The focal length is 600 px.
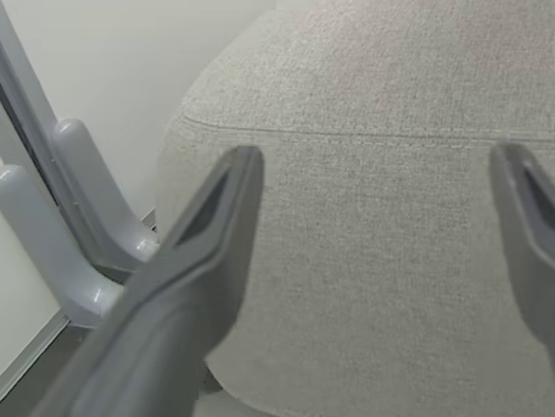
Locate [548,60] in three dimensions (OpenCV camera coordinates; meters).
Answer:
(0.133, -0.072, 0.268)

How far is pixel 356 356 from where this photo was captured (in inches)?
14.18

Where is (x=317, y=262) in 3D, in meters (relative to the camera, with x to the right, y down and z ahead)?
(0.023, 0.029, 0.332)

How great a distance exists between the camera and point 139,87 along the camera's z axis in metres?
0.736

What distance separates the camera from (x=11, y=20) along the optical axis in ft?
1.922

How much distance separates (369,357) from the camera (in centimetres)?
35.6

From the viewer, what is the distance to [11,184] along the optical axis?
23.72 inches

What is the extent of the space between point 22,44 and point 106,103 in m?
0.116

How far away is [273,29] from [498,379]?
0.872 feet

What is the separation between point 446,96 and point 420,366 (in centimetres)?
15.2

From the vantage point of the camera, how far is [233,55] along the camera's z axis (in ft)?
1.353

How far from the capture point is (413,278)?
0.302 m

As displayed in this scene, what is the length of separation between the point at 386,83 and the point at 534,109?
0.083 meters

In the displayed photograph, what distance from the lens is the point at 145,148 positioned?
2.481 ft

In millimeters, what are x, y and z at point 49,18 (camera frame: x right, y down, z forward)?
(-225, -190, 619)

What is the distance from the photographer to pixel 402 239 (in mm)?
296

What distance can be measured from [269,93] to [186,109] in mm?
69
